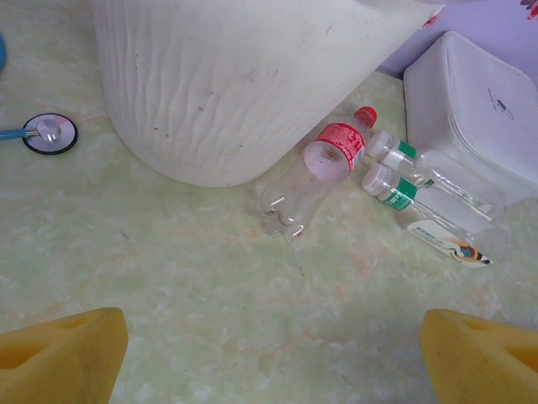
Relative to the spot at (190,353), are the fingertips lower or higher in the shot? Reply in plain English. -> In the shot, the fingertips appear higher than the spot at (190,353).
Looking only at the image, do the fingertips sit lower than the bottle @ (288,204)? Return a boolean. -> True.
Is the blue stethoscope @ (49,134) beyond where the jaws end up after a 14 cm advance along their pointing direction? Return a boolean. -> true
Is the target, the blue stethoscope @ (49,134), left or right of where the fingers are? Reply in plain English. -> From the hand's current position, the blue stethoscope @ (49,134) is to the left.
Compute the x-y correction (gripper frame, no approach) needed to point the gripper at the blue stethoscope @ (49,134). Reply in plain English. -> In the tool frame, pointing the fingers straight at the blue stethoscope @ (49,134) calls for a shift of 21.4 cm left and 2.3 cm down.
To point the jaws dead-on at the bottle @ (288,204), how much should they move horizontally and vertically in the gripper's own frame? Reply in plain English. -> To line the gripper up with the bottle @ (288,204) in its own frame, it should move 1.5 cm right and 9.4 cm down.
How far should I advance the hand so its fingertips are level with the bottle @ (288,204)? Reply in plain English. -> The along-axis distance from the fingertips to the bottle @ (288,204) works out to 22.5 cm.
